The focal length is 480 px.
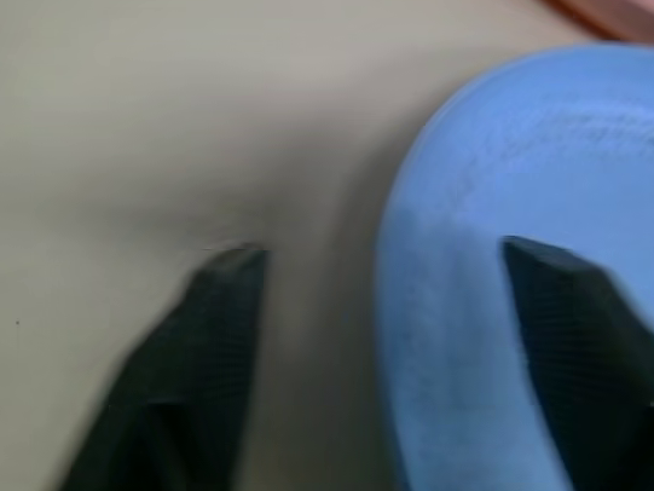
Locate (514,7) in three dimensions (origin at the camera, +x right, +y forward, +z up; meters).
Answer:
(0.076, 0.188, 0.096)

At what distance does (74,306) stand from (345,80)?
3.97 inches

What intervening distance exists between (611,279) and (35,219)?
0.394 feet

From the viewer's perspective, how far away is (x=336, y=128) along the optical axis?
14.1 centimetres

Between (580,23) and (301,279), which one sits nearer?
(301,279)

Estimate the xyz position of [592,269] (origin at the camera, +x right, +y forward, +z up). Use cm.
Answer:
(4.4, 7.9, -0.4)

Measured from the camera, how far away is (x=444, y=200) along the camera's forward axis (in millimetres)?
124

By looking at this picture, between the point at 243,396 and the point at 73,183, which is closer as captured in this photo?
the point at 243,396

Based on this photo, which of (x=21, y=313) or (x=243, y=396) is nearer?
(x=243, y=396)

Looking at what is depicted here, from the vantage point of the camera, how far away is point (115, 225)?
0.377 feet

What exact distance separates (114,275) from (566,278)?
0.304 feet

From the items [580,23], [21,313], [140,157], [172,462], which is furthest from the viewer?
[580,23]

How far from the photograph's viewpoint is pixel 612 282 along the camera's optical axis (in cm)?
7.7

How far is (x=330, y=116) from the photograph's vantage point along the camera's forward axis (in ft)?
0.467

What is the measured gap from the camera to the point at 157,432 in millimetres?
62

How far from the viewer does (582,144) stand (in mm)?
150

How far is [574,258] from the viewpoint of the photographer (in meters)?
0.085

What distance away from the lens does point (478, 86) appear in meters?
0.130

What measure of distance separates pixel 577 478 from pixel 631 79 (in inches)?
5.28

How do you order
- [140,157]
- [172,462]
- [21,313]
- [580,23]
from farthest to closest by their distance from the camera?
1. [580,23]
2. [140,157]
3. [21,313]
4. [172,462]

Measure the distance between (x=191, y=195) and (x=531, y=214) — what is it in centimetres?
9.4

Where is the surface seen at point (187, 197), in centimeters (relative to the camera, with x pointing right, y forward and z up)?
(-3.5, 12.2, 1.2)

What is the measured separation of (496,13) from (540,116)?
0.219ft
